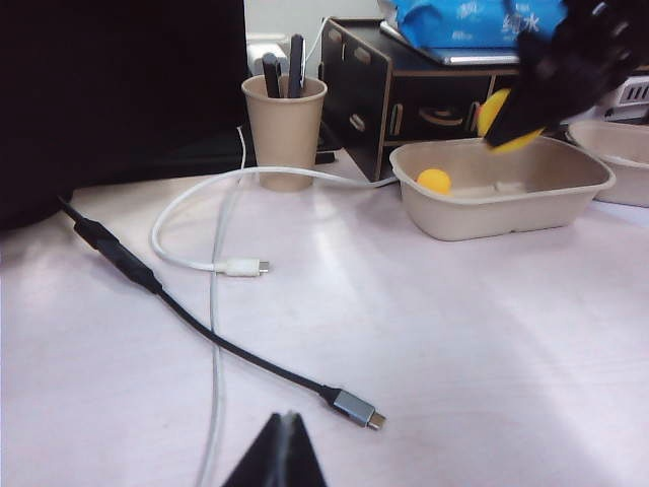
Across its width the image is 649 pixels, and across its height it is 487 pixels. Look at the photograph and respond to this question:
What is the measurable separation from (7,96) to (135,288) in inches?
5.45

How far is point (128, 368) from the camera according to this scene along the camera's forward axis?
0.861 ft

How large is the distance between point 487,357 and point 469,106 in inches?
10.13

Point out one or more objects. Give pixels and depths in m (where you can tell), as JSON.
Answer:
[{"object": "counter", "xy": [487, 335], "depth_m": 0.296}, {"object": "black cable", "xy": [203, 330]}]

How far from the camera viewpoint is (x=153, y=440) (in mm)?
228

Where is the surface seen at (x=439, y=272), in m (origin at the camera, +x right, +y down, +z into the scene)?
(0.080, 0.021, 0.348)

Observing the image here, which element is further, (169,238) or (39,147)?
(169,238)

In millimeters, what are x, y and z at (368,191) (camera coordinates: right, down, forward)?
(34, -52, 448)

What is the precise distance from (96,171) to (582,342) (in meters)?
0.36

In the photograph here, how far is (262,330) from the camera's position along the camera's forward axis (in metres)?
0.29

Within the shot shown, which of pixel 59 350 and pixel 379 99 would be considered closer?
pixel 59 350

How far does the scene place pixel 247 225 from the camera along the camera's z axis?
390mm

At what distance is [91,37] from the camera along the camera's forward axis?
297mm

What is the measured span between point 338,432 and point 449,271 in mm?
162

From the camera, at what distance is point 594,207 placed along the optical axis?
44.1 cm

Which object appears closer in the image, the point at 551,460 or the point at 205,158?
the point at 551,460

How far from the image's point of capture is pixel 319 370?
267 millimetres

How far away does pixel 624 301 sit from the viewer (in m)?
0.33
